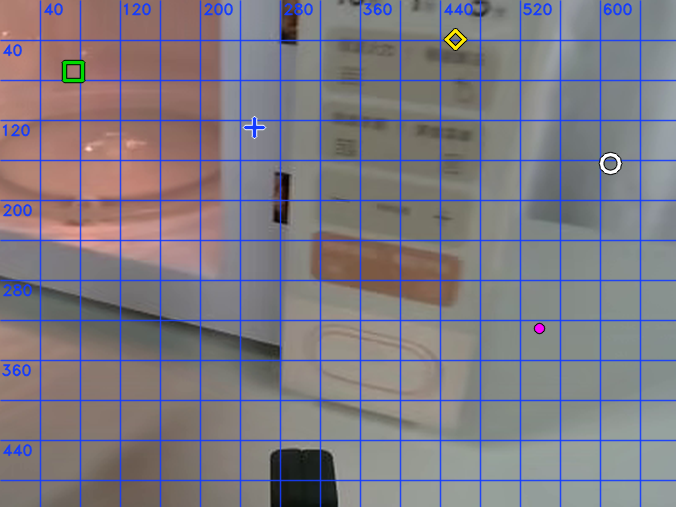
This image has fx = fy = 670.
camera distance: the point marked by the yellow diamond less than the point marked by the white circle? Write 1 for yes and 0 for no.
1

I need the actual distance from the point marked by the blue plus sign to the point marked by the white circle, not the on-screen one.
My estimate is 16.1 inches.

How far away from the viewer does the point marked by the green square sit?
Roughly 22.5 inches from the viewpoint.

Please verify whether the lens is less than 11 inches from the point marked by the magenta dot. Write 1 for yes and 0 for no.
0

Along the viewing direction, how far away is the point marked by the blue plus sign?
10.0 inches, roughly.

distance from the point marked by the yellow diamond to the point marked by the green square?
About 18.0 inches apart.

